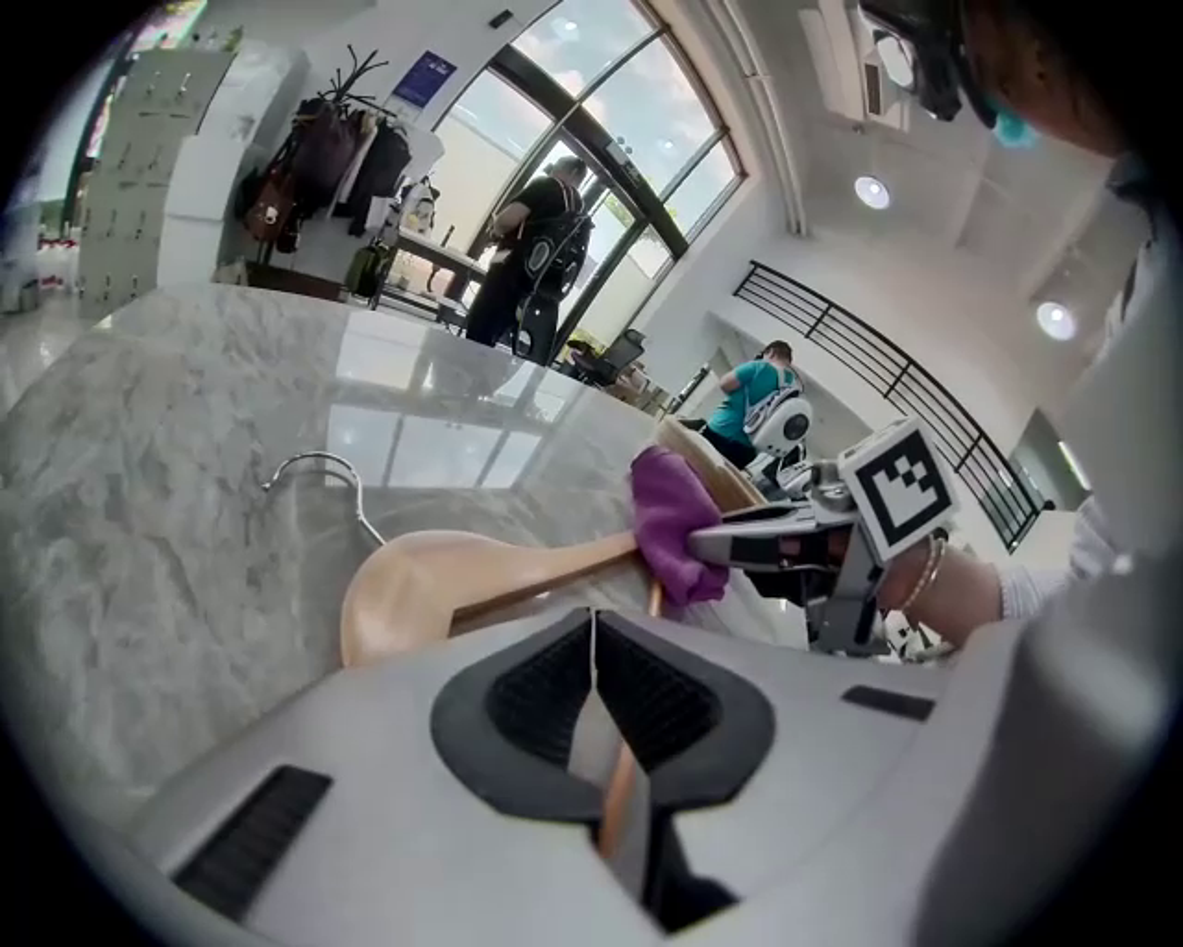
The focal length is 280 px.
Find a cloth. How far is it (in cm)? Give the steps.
Pixel: (668, 518)
Edge pixels: (667, 449), (688, 605)
Apparent span = √((688 - 667)² + (605 - 449)²) = 157 px
True span ≈ 13.5 cm
Distance = focal length · true span / apparent span = 280 · 13.5 / 157 = 24.1 cm
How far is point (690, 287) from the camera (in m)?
3.901
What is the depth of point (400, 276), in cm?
153.1
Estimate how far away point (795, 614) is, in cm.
39.3
